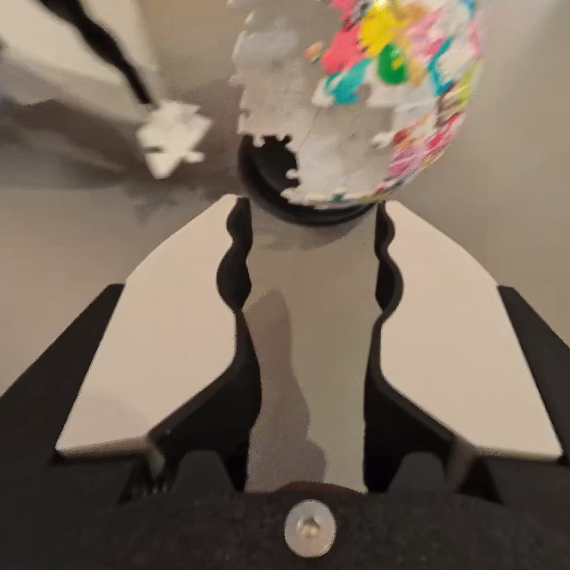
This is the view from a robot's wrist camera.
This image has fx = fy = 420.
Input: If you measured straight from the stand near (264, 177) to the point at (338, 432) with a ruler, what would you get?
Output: 13.6 centimeters
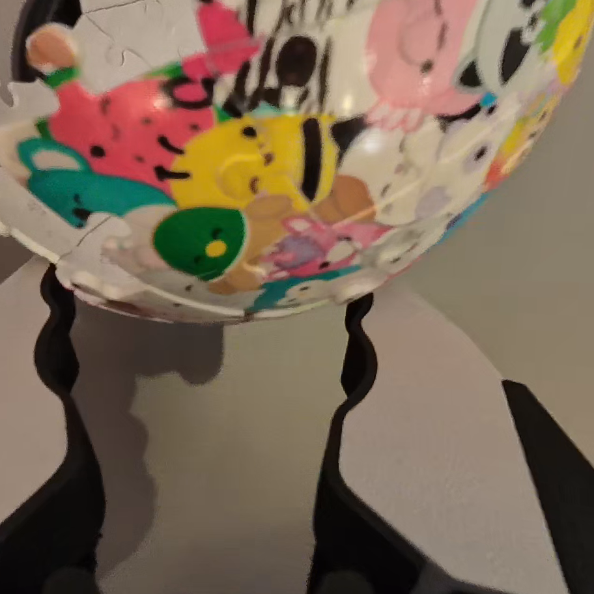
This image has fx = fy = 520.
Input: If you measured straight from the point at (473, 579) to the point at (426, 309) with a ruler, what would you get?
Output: 5.6 centimeters
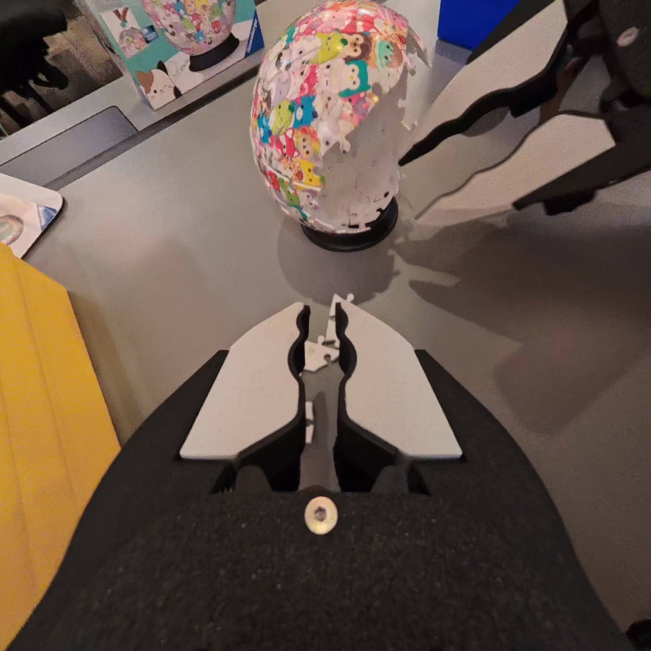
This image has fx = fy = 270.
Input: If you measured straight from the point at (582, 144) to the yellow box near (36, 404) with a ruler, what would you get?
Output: 30.5 centimeters
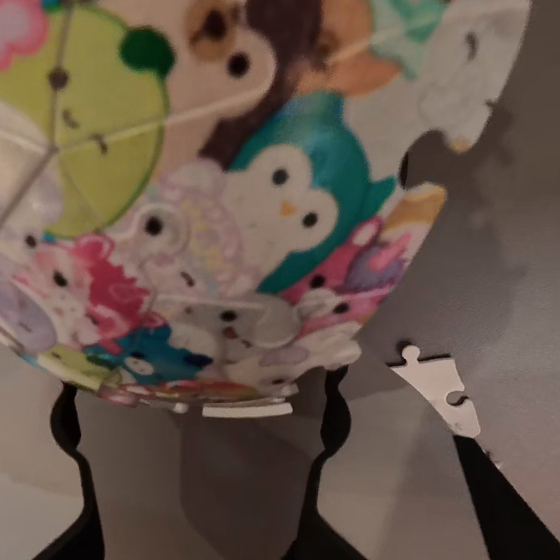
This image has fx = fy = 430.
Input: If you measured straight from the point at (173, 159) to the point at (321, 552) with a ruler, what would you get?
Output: 6.1 centimeters
